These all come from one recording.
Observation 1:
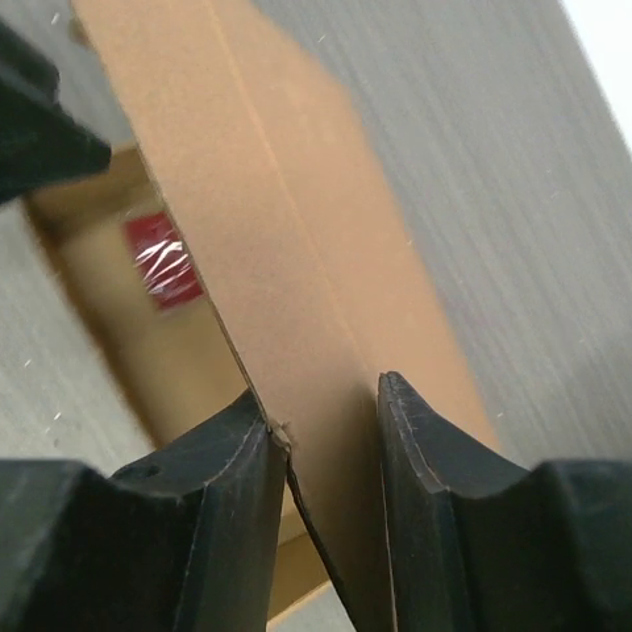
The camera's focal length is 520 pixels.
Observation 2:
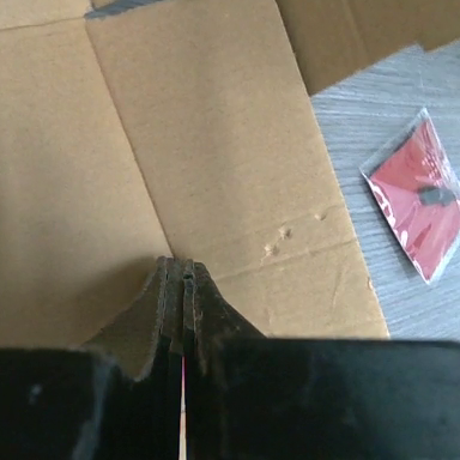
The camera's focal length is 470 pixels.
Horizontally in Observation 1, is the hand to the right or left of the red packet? Right.
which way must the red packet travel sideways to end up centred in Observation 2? Left.
